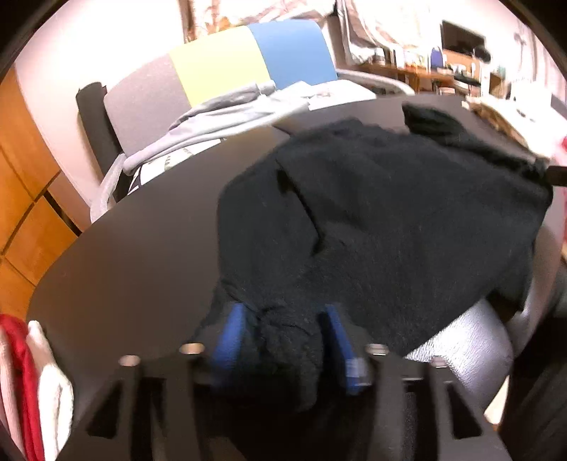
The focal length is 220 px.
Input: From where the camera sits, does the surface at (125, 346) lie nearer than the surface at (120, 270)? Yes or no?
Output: yes
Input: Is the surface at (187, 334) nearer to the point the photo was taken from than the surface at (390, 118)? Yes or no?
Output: yes
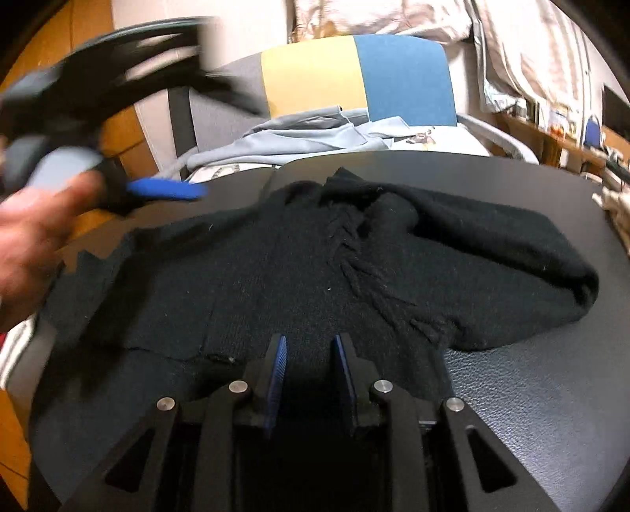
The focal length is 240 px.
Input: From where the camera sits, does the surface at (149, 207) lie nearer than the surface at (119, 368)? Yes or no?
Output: no
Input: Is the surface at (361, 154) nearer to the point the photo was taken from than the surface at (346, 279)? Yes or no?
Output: no
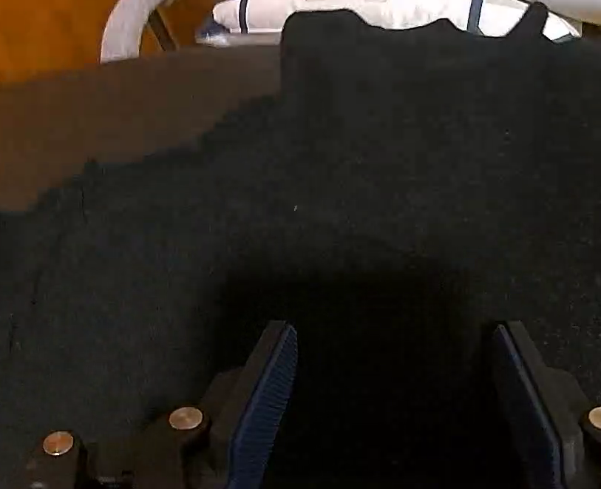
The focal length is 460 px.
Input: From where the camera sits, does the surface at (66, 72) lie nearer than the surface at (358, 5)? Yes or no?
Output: yes
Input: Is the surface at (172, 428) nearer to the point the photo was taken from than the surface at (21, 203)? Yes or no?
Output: yes
